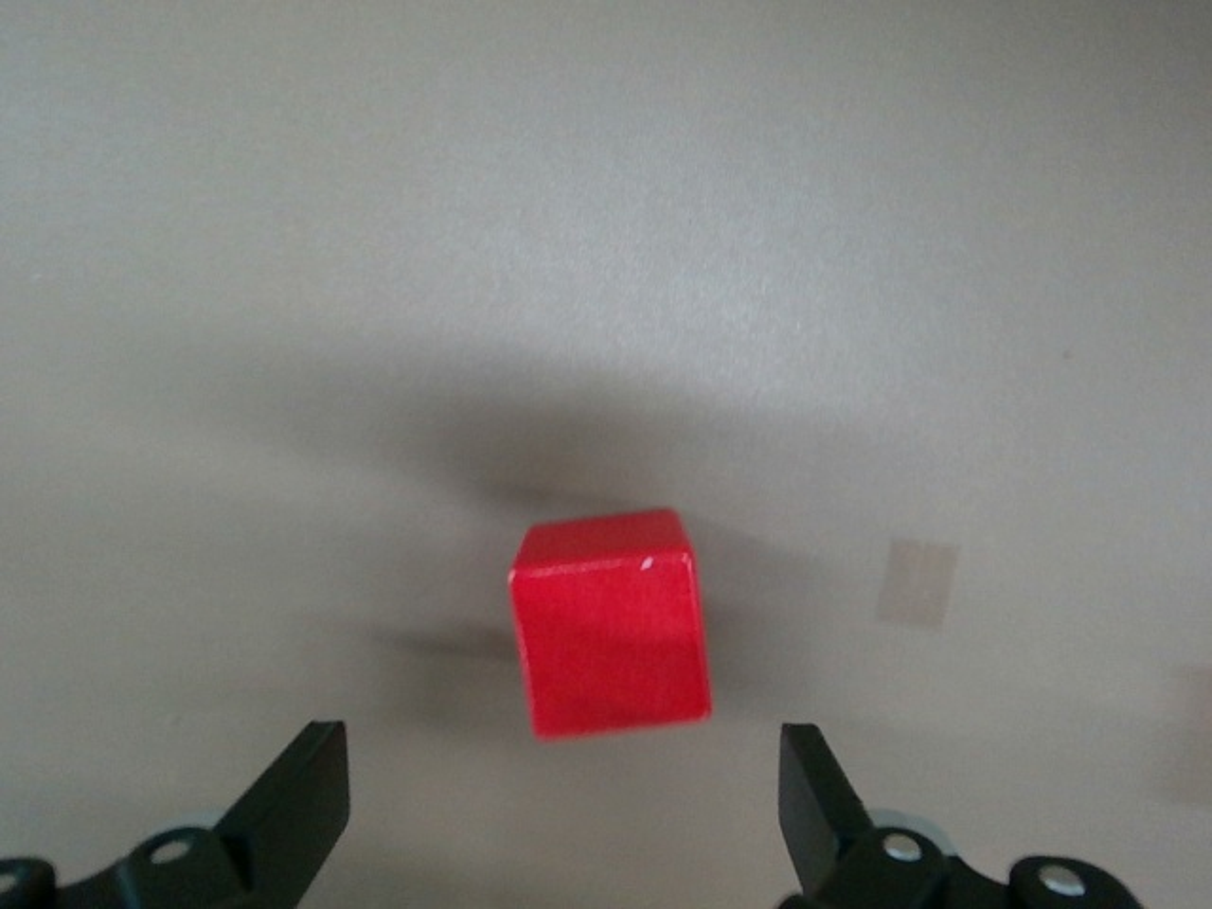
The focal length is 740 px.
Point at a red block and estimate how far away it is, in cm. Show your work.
Position in the image: (608, 616)
Opposite edges: (520, 634), (700, 612)
Size in pixels = sqrt((700 - 520)**2 + (634 - 612)**2) = 181 px
Actual size ~ 4.9 cm
Depth = focal length * actual size / size in pixels = 740 * 4.9 / 181 = 20.0 cm
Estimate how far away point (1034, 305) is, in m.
0.23
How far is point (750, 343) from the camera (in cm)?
23.3
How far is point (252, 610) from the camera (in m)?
0.25
